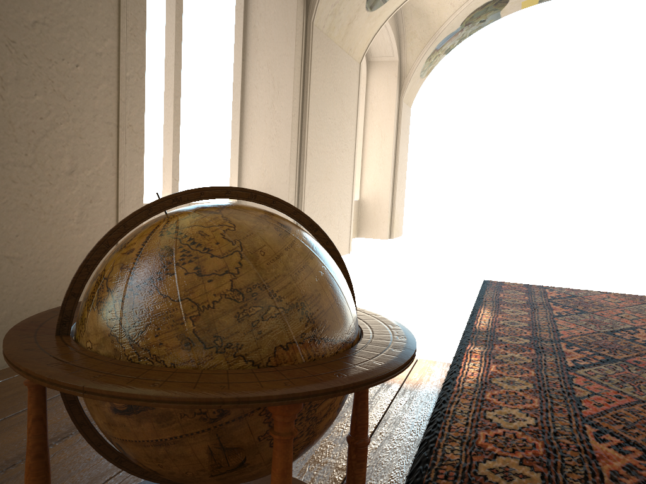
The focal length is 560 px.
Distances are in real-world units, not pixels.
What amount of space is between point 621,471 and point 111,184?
445 cm

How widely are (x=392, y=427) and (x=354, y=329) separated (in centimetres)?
195

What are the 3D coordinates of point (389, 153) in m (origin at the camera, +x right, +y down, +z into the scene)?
(1.97, -2.96, 16.56)

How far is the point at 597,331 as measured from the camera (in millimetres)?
6223

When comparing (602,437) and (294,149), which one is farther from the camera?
(294,149)

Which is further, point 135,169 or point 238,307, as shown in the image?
point 135,169

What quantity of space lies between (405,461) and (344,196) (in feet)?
30.2

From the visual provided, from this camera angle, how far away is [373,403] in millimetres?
3840

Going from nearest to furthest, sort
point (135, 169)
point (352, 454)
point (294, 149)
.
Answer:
point (352, 454)
point (135, 169)
point (294, 149)

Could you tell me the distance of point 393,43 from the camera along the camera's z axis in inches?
619

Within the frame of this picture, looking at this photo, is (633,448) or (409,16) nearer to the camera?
(633,448)

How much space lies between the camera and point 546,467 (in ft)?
9.82

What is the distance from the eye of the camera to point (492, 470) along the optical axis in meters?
2.94

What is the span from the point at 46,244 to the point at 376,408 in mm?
2852

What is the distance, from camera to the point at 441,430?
340 cm

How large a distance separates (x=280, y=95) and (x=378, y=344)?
8.01 meters

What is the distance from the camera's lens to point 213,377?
1.35 metres

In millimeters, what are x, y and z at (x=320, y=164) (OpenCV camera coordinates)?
(-41, -1652, 10369)

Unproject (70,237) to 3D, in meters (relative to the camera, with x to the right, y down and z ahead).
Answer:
(-2.10, -0.13, 4.64)

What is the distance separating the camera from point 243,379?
135cm

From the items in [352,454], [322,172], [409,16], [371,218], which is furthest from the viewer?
[371,218]

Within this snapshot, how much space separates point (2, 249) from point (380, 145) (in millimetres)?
13587

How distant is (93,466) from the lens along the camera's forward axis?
281 cm
